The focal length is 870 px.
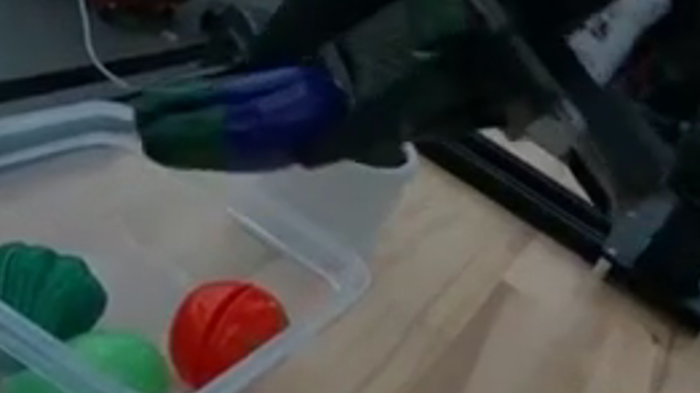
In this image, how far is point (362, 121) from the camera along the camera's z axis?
29.7cm

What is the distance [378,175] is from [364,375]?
0.125 meters

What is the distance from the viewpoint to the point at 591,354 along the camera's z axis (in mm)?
603

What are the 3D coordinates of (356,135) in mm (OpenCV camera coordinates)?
(4, -20, 300)

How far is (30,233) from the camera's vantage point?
482 mm

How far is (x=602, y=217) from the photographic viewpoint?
0.769 metres

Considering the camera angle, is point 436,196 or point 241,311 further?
point 436,196

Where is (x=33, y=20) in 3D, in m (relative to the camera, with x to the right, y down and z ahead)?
(-0.902, -0.505, 2.923)

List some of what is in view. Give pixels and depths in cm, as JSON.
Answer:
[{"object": "red ribbed toy vegetable", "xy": [223, 324], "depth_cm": 40.3}, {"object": "eggplant", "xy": [249, 118], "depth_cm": 28.9}]

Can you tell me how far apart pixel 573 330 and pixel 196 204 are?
0.276 metres

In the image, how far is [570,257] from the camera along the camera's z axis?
72.4cm

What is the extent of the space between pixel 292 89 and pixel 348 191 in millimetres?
247

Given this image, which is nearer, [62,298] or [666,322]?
[62,298]

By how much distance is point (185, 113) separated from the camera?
0.285m

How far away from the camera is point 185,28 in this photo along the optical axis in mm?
3298

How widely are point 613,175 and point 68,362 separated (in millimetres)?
203

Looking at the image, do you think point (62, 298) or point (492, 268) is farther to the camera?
point (492, 268)

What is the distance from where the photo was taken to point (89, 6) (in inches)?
121.27
